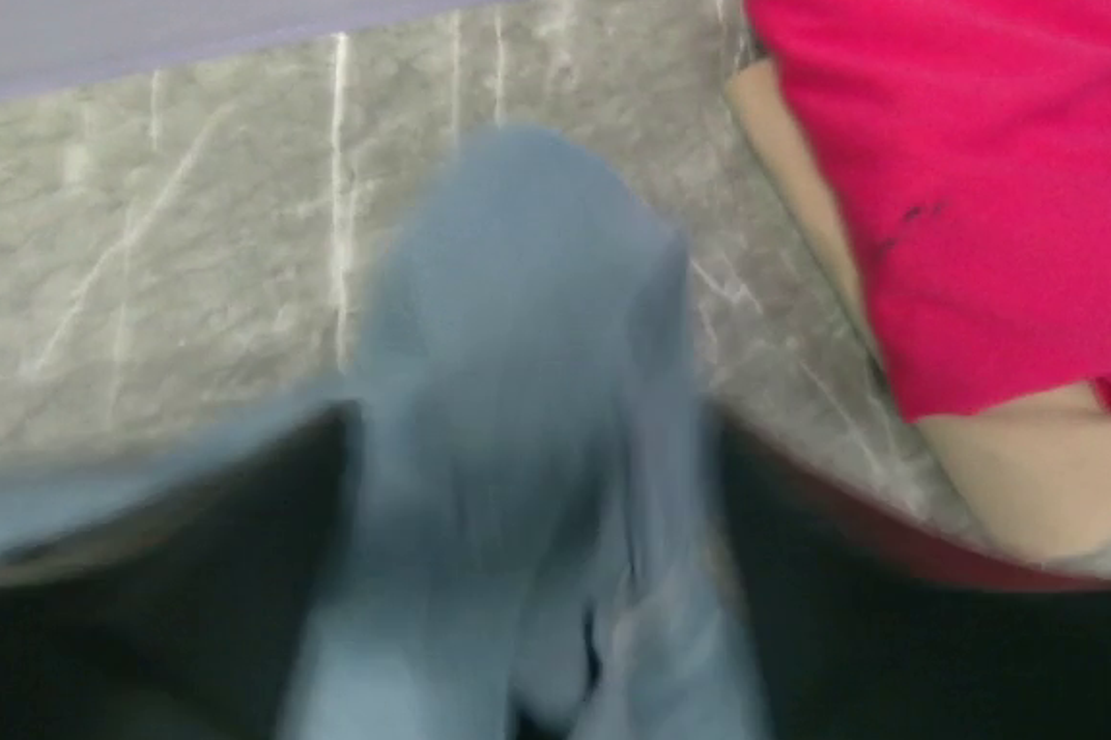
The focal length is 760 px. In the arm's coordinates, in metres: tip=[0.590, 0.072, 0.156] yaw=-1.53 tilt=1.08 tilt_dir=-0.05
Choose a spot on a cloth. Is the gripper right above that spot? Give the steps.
Cloth: at (957, 31)
Going straight down, the gripper lands at: (492, 447)
Gap right in the image ≈ 0.164 m
Gap up in the image ≈ 0.148 m
Image right, in the arm's axes = (cos(yaw), sin(yaw)) = (cos(-1.53), sin(-1.53)) = (0.041, -0.999)
Image up, in the arm's axes = (-sin(yaw), cos(yaw)) = (0.999, 0.041)
Move = gap right * image right + gap up * image up = 0.164 * (0.041, -0.999) + 0.148 * (0.999, 0.041) = (0.155, -0.158) m
Goal = tip + move = (0.590, 0.072) + (0.155, -0.158) = (0.745, -0.086) m
Length of the move = sqrt(0.155^2 + (-0.158)^2) = 0.221 m
Lined up (within 0.02 m)? 0.221 >= 0.02, so no
